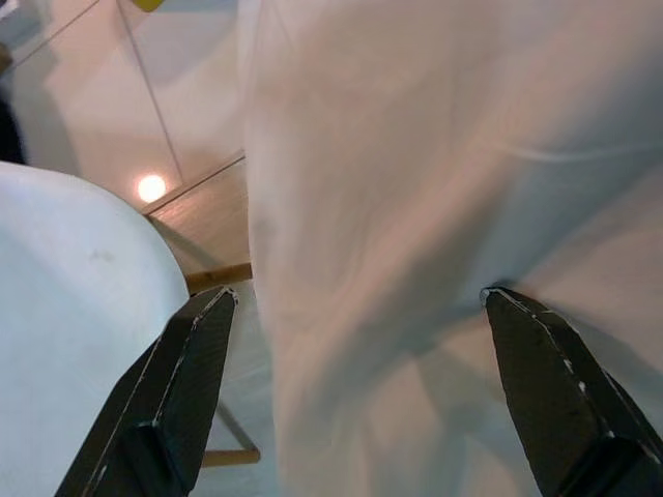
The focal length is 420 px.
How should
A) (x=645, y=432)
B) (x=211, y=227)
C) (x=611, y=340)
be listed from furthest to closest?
(x=211, y=227)
(x=611, y=340)
(x=645, y=432)

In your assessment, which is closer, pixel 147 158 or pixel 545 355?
pixel 545 355

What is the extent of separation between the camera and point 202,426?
85 millimetres

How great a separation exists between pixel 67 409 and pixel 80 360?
1.81 inches

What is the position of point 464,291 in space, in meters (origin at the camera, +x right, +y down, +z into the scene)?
(0.038, 0.013, 0.123)

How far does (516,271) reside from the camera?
109 mm

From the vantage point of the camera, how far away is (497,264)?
11.4cm

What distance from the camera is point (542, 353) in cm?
8.4

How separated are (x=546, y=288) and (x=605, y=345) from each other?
18 mm

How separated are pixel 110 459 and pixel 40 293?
1.315 feet

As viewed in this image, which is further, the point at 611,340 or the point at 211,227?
the point at 211,227

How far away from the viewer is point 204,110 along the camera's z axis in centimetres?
87.4

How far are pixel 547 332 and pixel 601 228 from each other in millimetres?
35

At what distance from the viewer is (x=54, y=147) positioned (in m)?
0.963

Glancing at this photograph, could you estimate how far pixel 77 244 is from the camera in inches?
14.51

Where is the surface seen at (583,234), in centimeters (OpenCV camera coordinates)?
(6.0, -0.3, 10.2)

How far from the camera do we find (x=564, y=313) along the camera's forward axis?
0.103m

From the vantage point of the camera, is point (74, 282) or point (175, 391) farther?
point (74, 282)

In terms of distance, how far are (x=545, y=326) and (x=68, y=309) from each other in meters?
0.405

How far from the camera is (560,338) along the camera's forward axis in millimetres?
82

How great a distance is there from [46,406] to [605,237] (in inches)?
18.01

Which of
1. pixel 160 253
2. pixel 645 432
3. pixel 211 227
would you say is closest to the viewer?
pixel 645 432

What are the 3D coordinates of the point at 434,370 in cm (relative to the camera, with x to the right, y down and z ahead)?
(3.1, 3.8, 13.1)
